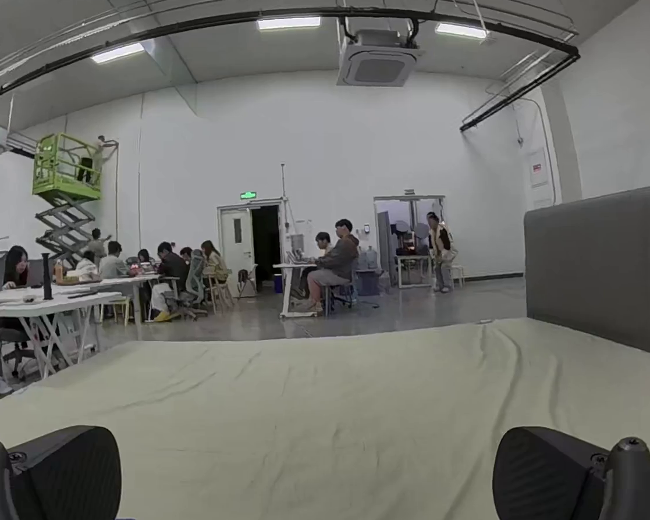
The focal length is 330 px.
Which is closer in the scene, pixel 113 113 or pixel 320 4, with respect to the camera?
pixel 320 4

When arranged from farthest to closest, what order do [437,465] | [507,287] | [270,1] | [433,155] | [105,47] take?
[433,155] > [507,287] > [270,1] > [105,47] > [437,465]

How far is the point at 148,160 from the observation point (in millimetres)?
6783

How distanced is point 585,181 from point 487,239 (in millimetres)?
2816

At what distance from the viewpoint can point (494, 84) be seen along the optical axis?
7.219m

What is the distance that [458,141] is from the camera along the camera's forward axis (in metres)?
7.279

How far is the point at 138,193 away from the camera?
6768mm

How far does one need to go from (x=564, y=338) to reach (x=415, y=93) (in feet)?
25.154

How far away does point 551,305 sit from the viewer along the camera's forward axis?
121.0 centimetres

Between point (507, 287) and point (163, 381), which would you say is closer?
point (163, 381)

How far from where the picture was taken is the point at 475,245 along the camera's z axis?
7.327 meters

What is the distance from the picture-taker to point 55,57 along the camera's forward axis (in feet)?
13.595

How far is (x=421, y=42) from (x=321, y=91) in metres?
2.544

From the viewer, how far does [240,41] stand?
5613mm

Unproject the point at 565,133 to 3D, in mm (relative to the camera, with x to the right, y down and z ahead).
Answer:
(5679, -2971, 6140)

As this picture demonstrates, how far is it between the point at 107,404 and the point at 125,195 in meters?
7.553

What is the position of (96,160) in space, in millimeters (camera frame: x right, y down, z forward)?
(-5487, -2469, 6524)

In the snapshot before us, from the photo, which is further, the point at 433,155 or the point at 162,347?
the point at 433,155

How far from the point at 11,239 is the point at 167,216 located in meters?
4.666

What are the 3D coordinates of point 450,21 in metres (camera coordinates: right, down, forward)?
(1.609, -2.968, 3.262)

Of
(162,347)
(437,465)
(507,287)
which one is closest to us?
(437,465)

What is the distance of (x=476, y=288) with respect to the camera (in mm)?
6332

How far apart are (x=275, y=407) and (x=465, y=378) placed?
49.7 cm
